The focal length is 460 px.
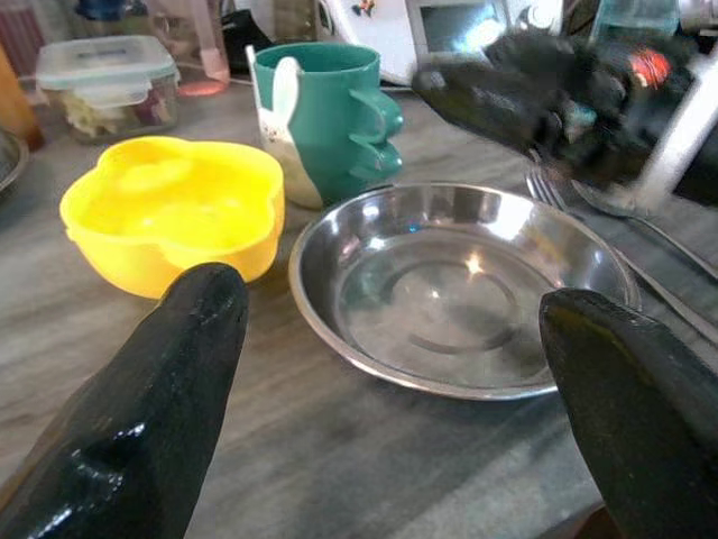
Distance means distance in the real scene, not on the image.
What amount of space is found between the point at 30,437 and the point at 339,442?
0.121 metres

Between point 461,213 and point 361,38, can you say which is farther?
point 361,38

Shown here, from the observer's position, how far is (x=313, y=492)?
16.1 cm

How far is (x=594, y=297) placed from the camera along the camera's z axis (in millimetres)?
90

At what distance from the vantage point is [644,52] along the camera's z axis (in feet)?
0.499

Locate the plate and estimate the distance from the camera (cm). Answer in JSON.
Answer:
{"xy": [450, 293], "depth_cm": 24.1}

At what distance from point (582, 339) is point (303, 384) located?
13.7 cm

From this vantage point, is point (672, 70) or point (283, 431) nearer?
point (672, 70)

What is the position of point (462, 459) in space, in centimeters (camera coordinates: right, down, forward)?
(3.8, 7.3, 17.1)

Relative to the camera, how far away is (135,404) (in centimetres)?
5.8

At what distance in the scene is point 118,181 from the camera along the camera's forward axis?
253 mm

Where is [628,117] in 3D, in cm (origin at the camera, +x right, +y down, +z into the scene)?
(9.0, -5.1, 15.3)

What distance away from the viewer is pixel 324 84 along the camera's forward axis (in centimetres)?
25.1

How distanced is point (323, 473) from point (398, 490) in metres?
0.028

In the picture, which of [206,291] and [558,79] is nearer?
[206,291]

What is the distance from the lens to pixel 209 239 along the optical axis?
0.850 ft

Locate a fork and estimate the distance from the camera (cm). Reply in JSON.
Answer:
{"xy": [550, 190], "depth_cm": 33.5}

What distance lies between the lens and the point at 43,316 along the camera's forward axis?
0.756ft

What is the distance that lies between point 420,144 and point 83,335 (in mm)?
300
